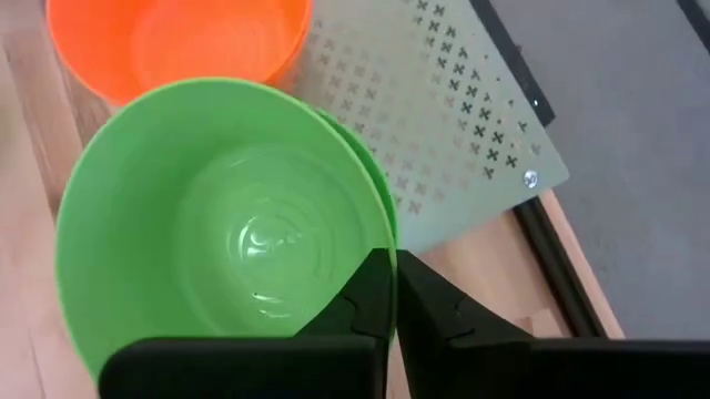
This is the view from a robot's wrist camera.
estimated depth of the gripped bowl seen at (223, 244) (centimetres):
13.9
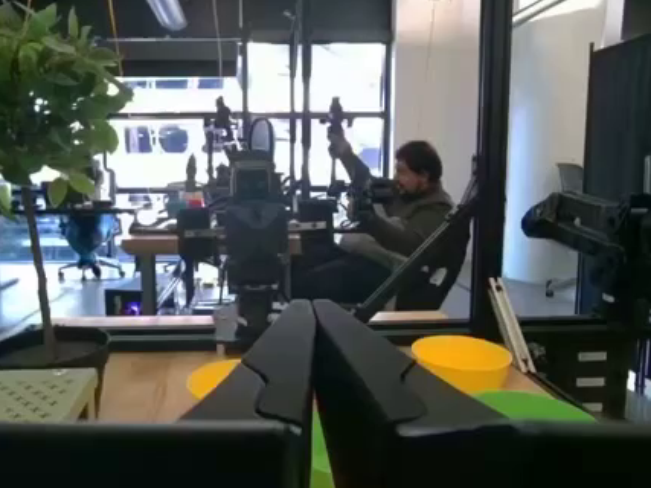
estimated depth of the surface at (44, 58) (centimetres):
39.2
